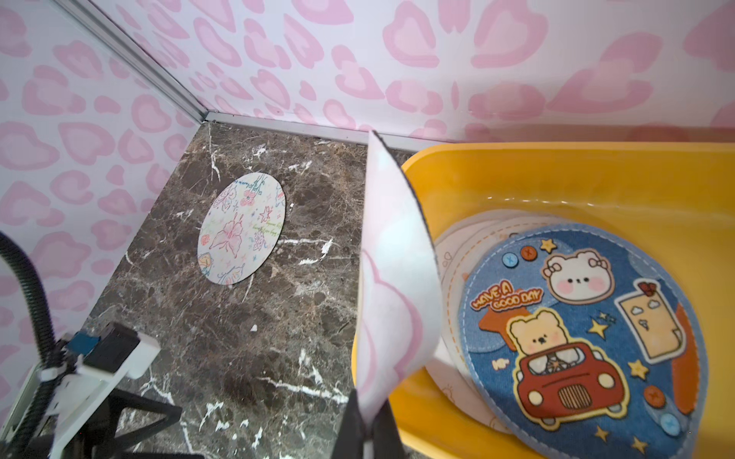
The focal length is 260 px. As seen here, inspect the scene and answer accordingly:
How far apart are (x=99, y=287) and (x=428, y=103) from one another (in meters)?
0.729

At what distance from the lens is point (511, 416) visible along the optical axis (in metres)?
0.215

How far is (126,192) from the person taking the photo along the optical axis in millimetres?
546

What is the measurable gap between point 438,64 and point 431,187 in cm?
12.1

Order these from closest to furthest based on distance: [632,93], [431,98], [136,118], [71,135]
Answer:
[632,93] → [431,98] → [71,135] → [136,118]

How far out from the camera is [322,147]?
1.387ft

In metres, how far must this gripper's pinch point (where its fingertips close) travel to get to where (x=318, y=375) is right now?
0.241

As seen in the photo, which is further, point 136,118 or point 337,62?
point 136,118

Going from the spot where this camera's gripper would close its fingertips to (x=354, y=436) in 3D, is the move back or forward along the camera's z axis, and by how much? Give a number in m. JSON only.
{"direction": "back", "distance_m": 0.027}

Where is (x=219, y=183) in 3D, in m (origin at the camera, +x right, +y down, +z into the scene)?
(-0.269, -0.080, 0.480)

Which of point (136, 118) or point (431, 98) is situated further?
point (136, 118)

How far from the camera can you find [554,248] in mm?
240

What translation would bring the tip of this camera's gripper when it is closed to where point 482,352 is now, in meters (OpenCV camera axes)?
(0.103, 0.053, 0.141)

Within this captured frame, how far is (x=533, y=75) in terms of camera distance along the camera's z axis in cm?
24.4

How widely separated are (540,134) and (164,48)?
2.013 ft

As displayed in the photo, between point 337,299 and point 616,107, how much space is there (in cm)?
33.9

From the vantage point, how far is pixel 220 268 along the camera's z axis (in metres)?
0.405

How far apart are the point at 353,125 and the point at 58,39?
1.630 ft

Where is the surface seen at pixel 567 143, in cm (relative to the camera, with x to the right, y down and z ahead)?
(17.7, -7.0, 22.4)

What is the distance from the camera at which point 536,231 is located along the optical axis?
0.250m

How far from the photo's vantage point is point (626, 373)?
0.200 meters

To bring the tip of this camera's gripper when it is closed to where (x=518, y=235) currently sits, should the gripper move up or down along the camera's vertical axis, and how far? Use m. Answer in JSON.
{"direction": "up", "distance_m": 0.046}

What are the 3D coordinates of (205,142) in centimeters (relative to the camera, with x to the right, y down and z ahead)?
(-33.2, -17.1, 54.0)

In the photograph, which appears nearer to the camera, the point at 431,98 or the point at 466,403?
the point at 466,403

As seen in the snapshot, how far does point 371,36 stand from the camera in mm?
277

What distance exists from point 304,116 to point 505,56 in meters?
0.329

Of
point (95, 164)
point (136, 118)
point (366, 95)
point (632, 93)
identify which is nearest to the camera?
point (632, 93)
